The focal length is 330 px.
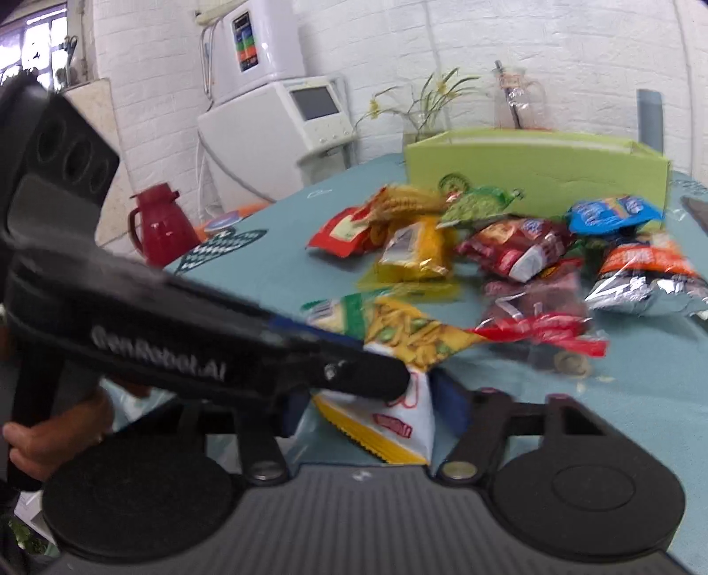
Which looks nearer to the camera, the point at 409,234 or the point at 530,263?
the point at 530,263

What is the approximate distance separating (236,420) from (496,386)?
5.23 inches

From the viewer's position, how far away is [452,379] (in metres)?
0.125

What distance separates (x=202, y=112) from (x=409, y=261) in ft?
3.708

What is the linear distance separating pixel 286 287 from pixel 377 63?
79.0 cm

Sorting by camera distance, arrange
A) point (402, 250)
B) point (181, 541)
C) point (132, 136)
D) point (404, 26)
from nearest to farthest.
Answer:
point (181, 541), point (402, 250), point (404, 26), point (132, 136)

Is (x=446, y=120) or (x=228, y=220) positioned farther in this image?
(x=228, y=220)

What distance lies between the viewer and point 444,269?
230 millimetres

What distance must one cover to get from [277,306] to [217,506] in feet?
0.788

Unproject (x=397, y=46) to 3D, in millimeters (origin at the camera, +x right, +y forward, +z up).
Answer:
(84, 700, 670)

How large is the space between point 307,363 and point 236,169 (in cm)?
98.9

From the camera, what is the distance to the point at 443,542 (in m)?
0.036

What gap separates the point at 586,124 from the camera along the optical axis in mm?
575

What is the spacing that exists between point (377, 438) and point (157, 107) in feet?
3.914

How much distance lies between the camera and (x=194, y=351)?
2.60 inches

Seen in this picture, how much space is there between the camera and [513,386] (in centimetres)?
15.7

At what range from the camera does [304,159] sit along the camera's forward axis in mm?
798

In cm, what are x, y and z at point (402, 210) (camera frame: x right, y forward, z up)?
(3.3, 28.8, 7.6)

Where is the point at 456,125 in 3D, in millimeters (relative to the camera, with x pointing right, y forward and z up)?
(239, 760, 444)

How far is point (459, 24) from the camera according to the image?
1.925 feet

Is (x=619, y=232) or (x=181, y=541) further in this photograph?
(x=619, y=232)

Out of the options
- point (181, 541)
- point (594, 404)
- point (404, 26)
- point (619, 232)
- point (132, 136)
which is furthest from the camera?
point (132, 136)

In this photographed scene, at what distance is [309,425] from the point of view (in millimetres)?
160
